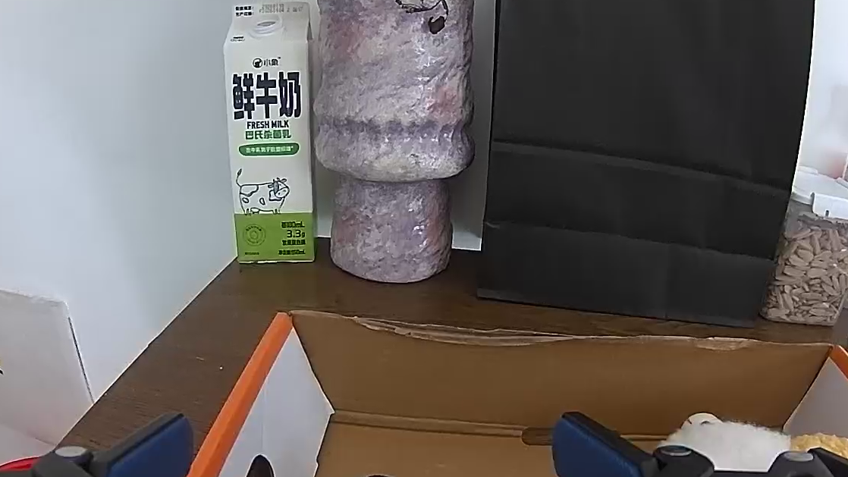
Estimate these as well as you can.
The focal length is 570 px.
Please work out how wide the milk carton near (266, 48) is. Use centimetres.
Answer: 7.0 centimetres.
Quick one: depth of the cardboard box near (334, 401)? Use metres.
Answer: 0.312 metres.
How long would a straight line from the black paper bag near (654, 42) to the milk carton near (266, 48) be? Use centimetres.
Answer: 30.4 centimetres.
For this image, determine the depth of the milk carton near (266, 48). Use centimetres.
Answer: 43.3 centimetres.
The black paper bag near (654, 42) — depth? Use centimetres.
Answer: 35.3 centimetres.
